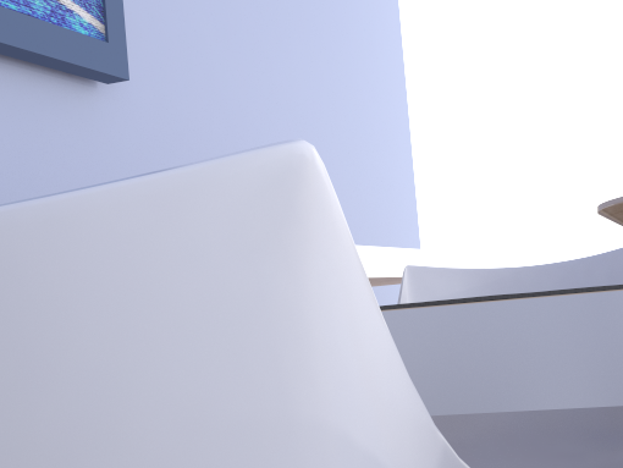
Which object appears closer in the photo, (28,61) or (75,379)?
(75,379)

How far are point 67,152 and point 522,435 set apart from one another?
0.97m

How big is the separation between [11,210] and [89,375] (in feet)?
0.24

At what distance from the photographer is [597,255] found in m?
1.87

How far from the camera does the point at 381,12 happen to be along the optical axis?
12.3ft

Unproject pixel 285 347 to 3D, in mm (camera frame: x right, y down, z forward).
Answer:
(-11, 47, 445)

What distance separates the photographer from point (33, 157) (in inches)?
76.1

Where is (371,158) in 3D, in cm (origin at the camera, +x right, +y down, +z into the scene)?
(20, -24, 351)

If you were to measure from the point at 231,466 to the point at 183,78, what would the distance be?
206 centimetres

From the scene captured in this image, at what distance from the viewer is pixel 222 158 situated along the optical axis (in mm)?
436

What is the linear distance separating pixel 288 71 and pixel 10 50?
123cm

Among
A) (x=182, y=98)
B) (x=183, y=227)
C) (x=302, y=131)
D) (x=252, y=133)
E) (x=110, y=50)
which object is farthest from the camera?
(x=302, y=131)

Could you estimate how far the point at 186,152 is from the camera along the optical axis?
242cm

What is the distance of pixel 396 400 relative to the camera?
1.60 feet

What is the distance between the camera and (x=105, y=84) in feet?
7.09

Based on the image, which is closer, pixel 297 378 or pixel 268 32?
pixel 297 378

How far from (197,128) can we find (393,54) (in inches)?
59.5

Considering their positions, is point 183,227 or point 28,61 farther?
point 28,61

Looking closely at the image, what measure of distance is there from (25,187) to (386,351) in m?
1.52

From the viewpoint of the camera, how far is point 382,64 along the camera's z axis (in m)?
3.71

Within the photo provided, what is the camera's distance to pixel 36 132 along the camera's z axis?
1948 mm

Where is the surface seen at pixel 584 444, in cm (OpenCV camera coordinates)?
(46, 35, 179)

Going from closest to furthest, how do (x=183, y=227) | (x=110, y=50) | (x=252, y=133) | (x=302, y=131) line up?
1. (x=183, y=227)
2. (x=110, y=50)
3. (x=252, y=133)
4. (x=302, y=131)
